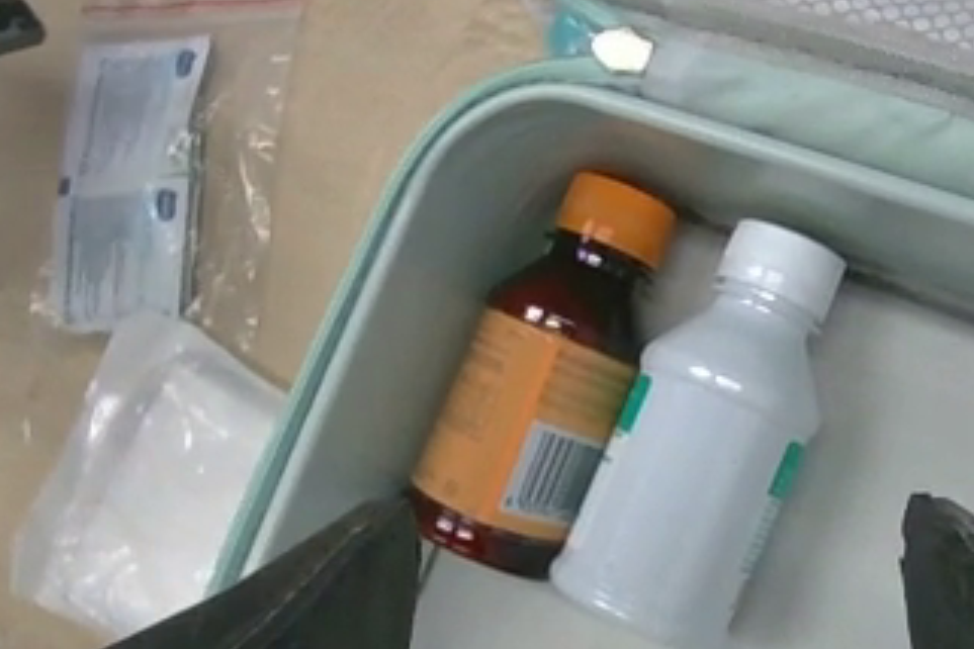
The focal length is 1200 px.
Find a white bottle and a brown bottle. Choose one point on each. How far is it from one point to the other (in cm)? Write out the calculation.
White bottle: pixel (717, 423), depth ≈ 27.0 cm
Brown bottle: pixel (523, 432), depth ≈ 28.3 cm
Difference in the image plane ≈ 4.5 cm
Depth difference = 28.3 - 27.0 = 1.3 cm
Distance = sqrt(difference in the image plane^2 + depth difference^2) = sqrt(4.5^2 + 1.3^2) = 4.7 cm
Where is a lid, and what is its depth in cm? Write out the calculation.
Position in the image: (602, 210)
Edges: (568, 194), (670, 241)
Span in pixels = sqrt((670 - 568)^2 + (241 - 194)^2) = 112 px
Real span ≈ 2.8 cm
Distance = focal length * real span / span in pixels = 1200 * 2.8 / 112 = 30.0 cm
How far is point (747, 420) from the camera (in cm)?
27.0
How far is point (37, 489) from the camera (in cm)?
38.5
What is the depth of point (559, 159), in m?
0.29
